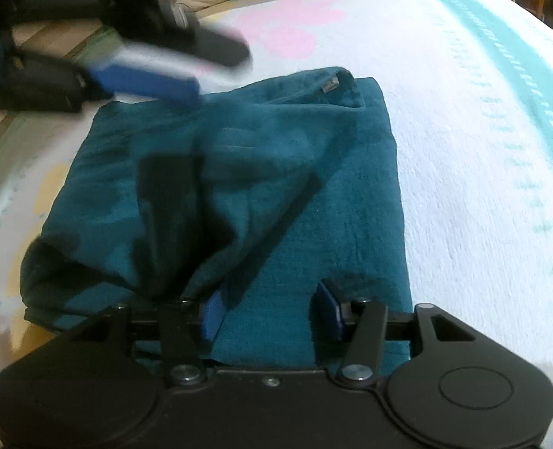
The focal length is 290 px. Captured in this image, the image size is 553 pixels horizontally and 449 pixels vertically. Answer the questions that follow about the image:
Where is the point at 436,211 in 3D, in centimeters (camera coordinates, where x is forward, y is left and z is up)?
(16.0, -9.9, 0.8)

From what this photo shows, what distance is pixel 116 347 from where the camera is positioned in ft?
0.205

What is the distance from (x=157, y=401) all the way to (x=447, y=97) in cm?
28.2

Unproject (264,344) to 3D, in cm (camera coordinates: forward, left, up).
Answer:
(12.6, 0.6, -5.6)

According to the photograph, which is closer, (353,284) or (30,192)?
(353,284)

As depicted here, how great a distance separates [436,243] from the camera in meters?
0.150

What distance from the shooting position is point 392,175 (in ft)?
0.582

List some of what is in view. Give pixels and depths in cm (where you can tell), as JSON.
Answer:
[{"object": "small tag", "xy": [328, 87]}, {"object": "pants", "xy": [270, 183]}, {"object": "bed cover", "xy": [465, 160], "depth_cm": 17.2}]

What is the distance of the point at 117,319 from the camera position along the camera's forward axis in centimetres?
7.7

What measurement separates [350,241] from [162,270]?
0.351ft

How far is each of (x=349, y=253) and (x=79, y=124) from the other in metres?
0.446

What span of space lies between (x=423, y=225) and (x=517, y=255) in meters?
0.067

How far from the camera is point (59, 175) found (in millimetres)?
294

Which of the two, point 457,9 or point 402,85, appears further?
point 457,9

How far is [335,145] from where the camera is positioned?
0.604 ft

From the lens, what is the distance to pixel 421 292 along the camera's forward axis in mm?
140

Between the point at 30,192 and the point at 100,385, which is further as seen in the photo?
the point at 30,192

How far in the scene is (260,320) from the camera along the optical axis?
133mm
